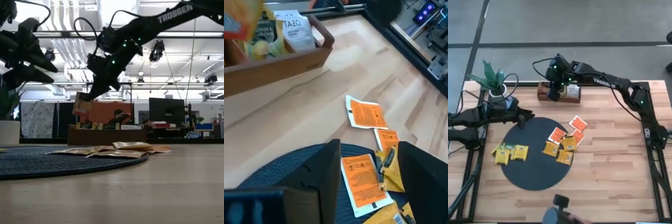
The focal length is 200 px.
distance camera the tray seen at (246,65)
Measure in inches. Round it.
10 inches
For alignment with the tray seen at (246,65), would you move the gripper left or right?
left
